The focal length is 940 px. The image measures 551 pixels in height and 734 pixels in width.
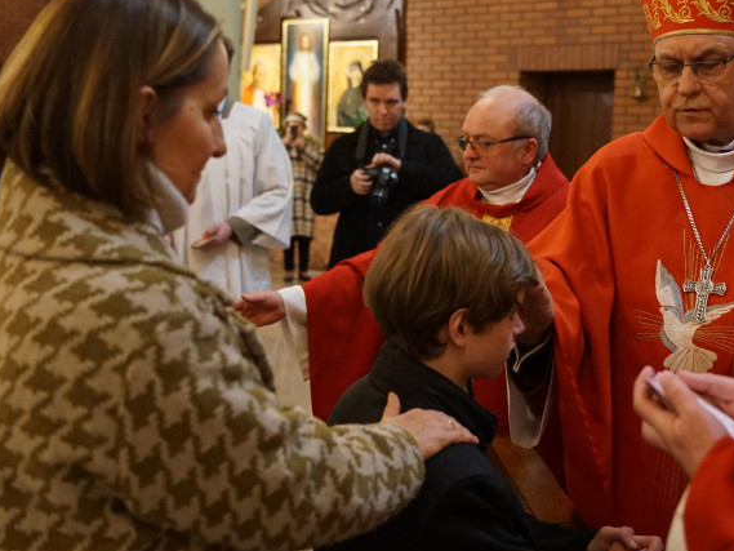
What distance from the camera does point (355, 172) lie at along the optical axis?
4763mm

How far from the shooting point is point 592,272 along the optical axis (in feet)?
7.88

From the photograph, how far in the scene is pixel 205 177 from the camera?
4.49 metres

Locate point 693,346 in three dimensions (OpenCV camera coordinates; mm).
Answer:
(799, 174, 2252)

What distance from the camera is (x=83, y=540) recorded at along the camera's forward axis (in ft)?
3.76

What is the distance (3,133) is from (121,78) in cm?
17

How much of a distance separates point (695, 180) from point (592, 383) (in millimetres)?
618

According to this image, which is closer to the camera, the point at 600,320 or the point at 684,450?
the point at 684,450

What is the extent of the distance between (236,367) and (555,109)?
9422 mm

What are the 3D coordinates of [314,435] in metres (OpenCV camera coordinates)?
(-0.07, 0.21, 1.22)

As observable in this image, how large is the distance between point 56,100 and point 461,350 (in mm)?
764

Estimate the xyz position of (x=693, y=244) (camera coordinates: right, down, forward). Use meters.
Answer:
(0.84, -0.08, 2.36)

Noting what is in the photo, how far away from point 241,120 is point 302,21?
7870mm

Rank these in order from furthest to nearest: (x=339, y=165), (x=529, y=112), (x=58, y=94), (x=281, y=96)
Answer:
(x=281, y=96), (x=339, y=165), (x=529, y=112), (x=58, y=94)

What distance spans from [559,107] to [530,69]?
1.74 feet

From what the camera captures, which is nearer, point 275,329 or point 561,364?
point 561,364

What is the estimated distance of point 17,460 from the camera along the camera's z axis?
1.14 meters

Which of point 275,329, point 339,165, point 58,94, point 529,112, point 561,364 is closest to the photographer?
point 58,94

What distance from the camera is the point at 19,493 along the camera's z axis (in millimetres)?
1161

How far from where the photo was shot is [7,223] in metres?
1.19

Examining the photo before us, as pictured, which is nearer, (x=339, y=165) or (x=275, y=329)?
(x=339, y=165)

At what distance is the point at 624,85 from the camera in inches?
356

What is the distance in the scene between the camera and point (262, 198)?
452cm
